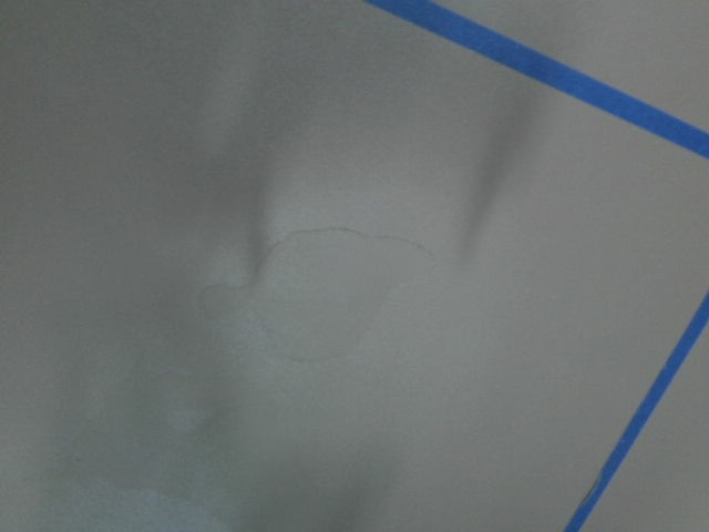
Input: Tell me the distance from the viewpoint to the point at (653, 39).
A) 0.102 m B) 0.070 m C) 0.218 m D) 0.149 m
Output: C) 0.218 m
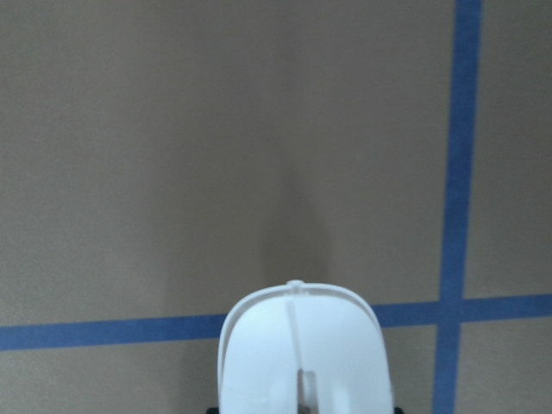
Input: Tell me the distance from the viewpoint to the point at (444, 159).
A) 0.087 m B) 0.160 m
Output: B) 0.160 m
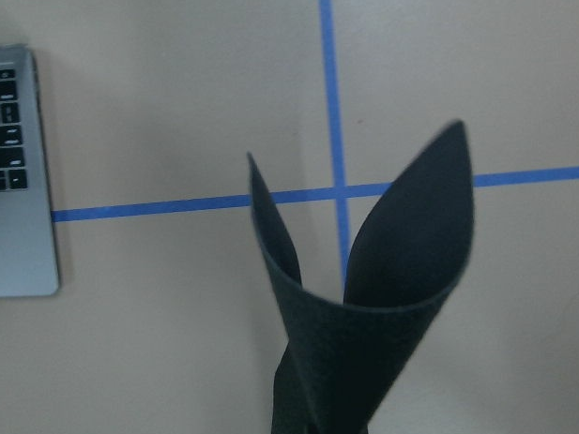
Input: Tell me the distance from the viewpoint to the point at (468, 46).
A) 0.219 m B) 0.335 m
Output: B) 0.335 m
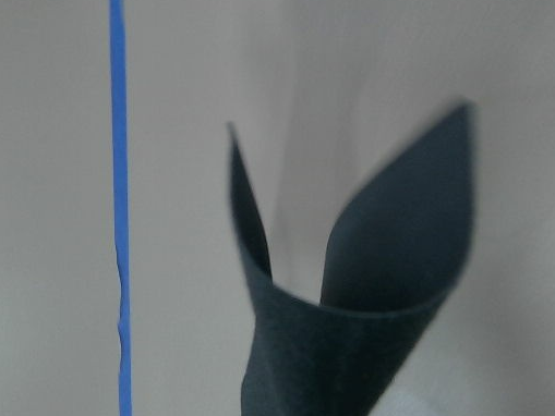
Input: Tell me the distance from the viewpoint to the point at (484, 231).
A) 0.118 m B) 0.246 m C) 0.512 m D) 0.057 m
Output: B) 0.246 m
